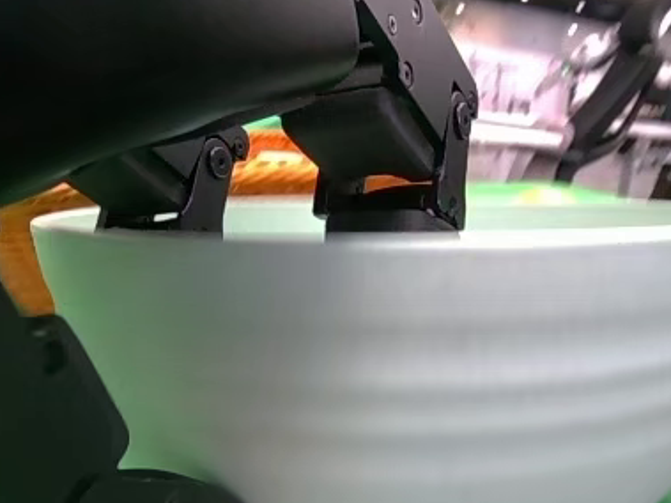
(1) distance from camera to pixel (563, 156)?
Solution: 183cm.
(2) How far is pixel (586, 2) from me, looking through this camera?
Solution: 577cm.
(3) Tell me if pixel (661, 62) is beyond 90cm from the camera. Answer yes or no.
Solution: Yes.
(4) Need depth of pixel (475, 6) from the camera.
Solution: 573cm.
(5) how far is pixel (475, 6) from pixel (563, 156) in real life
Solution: 433cm.
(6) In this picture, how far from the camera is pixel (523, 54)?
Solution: 584cm.
